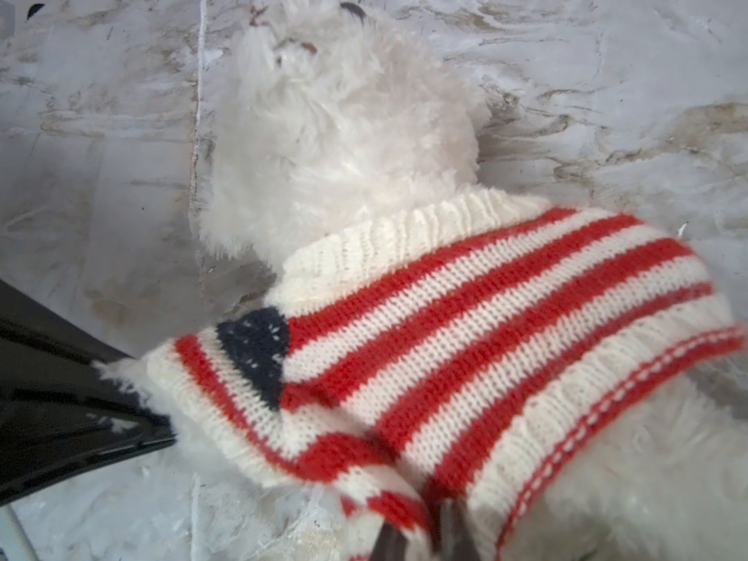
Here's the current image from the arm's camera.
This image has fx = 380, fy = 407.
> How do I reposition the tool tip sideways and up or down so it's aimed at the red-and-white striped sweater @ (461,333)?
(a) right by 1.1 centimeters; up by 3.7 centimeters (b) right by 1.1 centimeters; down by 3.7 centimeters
(a) right by 1.1 centimeters; up by 3.7 centimeters
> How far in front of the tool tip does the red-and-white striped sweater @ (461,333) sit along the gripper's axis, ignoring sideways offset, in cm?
2.4 centimeters
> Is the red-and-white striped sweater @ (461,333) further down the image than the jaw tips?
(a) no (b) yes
(a) no
